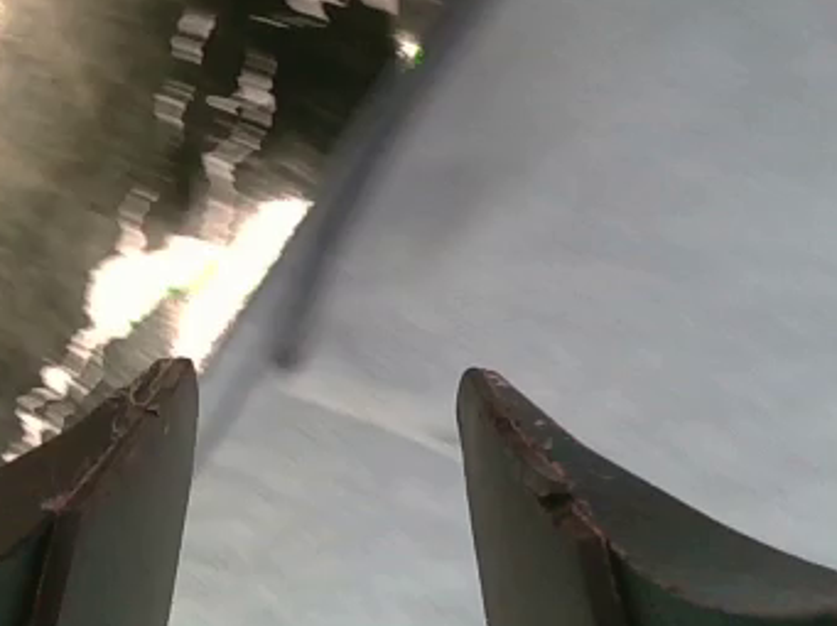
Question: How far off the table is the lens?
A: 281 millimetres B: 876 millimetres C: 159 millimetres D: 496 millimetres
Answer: C: 159 millimetres

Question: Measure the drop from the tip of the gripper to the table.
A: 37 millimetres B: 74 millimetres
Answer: A: 37 millimetres

